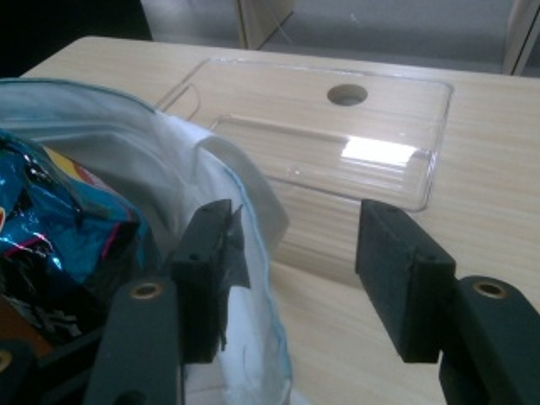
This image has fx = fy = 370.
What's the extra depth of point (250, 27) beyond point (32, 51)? 1.4 ft.
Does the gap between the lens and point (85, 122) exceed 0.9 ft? No.
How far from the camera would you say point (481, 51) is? 5.3 ft.
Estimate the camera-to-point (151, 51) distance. 2.0 ft.
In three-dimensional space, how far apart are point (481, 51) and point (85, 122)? 6.0 ft.
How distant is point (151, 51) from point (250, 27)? 4.3 ft.
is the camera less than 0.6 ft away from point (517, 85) No.
